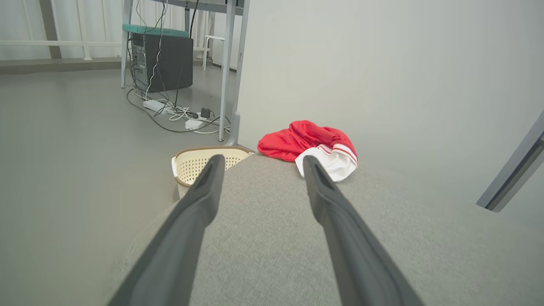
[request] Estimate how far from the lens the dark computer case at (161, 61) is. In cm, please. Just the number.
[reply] 163.3
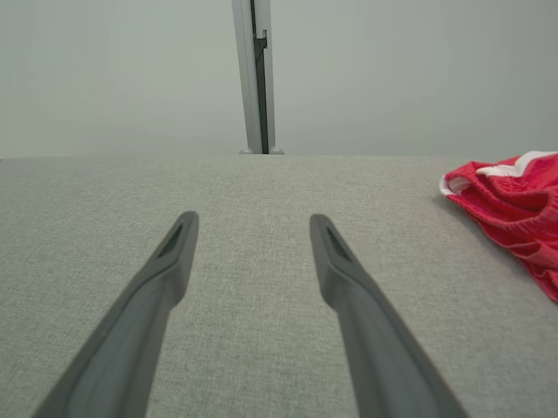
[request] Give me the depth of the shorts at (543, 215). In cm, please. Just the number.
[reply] 19.4
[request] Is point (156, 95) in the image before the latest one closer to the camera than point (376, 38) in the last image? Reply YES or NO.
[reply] NO
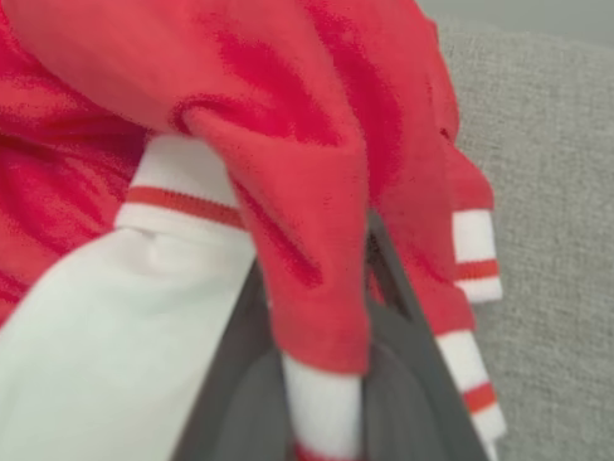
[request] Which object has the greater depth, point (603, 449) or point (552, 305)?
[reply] point (552, 305)
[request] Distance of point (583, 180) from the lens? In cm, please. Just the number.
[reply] 16.8
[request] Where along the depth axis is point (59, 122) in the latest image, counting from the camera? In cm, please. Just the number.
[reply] 13.3
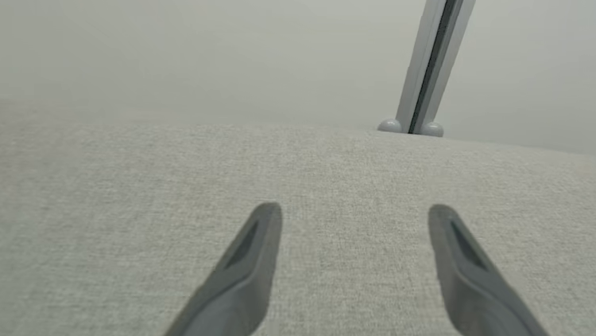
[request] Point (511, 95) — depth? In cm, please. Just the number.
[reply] 60.3
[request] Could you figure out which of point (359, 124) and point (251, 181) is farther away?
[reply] point (359, 124)
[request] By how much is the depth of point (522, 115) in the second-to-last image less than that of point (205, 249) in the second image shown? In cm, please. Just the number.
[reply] 5.1
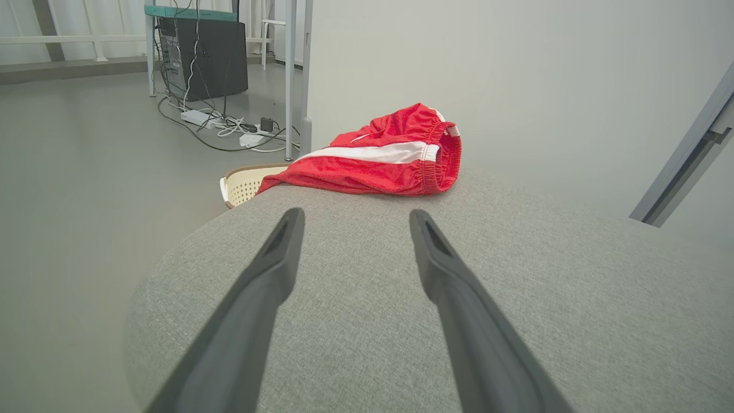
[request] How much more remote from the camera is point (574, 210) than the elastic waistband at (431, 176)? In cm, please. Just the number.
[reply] 5.8
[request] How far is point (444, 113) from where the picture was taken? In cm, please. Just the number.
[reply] 76.7
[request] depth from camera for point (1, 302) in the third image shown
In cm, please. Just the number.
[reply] 13.4
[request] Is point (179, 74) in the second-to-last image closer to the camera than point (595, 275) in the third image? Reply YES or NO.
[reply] NO
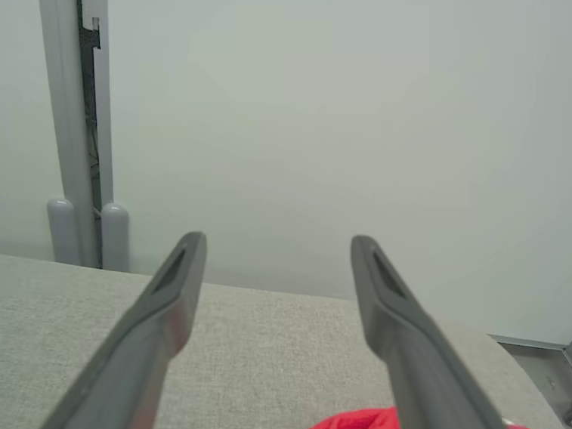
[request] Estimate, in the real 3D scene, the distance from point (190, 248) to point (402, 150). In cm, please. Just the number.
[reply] 48.6
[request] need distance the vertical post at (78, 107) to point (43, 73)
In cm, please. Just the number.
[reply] 5.4
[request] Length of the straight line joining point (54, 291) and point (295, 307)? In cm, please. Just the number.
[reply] 19.7
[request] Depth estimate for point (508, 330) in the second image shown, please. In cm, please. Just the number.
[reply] 18.0
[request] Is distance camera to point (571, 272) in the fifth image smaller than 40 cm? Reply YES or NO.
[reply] YES
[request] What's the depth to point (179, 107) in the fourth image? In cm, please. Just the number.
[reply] 61.0
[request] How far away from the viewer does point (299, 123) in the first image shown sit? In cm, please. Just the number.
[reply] 51.1
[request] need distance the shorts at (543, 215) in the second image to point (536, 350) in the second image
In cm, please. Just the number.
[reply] 8.6
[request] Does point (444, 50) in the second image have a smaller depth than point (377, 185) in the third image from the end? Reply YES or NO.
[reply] NO
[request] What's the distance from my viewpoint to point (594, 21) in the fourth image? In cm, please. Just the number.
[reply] 52.8
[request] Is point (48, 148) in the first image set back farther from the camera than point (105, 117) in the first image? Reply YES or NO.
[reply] NO
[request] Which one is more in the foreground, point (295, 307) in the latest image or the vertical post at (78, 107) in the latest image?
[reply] point (295, 307) in the latest image
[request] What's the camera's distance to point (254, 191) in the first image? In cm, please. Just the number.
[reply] 33.8
